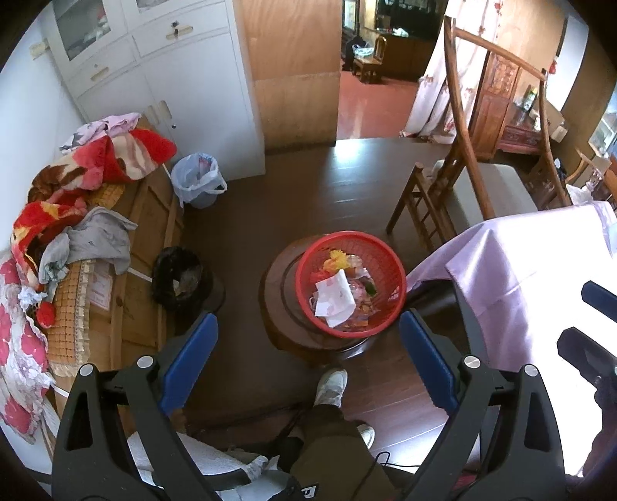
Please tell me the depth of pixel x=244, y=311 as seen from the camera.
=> 97.2 cm
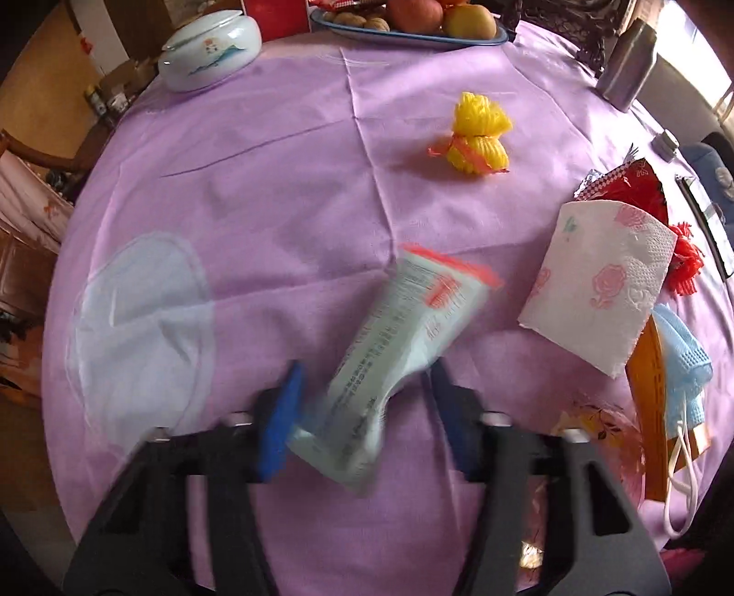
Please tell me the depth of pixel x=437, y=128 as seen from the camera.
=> 18.4 cm
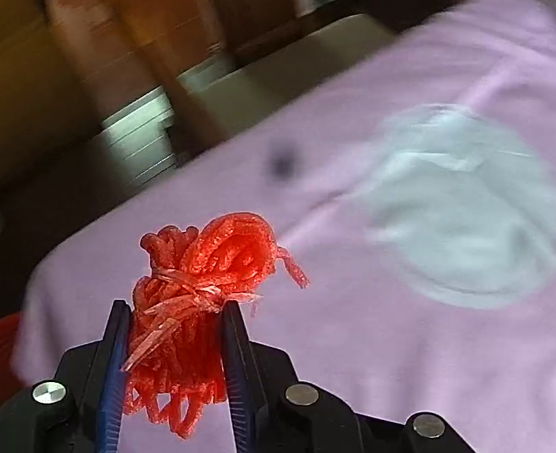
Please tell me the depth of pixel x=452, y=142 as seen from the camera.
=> 30.3 cm
